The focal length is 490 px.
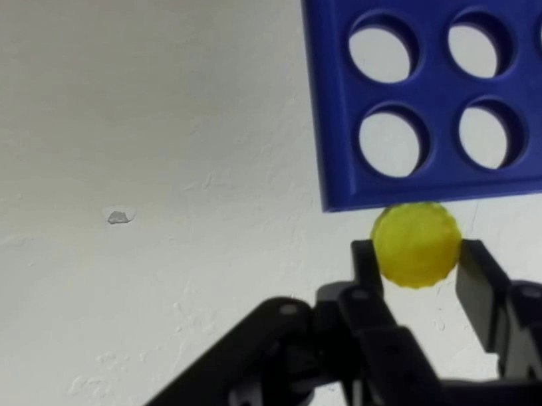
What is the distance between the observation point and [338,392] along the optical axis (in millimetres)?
364

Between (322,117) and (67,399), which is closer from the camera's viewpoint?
(322,117)

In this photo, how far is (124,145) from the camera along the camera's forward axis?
1.155ft

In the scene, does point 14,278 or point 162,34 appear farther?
point 162,34

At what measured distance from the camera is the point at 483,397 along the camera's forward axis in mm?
87

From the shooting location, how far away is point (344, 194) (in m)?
0.155

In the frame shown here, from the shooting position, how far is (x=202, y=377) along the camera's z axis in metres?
0.096

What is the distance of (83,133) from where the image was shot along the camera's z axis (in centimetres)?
34.9

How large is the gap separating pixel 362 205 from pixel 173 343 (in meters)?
0.232

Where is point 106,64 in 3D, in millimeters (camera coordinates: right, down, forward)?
(-112, -96, 356)

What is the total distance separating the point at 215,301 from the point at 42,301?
0.356 feet

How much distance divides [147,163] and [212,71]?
0.082 meters

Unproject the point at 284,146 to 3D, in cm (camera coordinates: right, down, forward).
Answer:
(1.1, -4.3, 37.0)

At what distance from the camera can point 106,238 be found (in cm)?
34.4

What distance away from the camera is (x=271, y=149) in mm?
368

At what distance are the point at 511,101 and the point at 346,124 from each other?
60mm

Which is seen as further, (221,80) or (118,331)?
(221,80)

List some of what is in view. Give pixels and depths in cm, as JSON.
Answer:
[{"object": "blue four-in-a-row gameboard", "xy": [439, 94], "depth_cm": 16.1}]
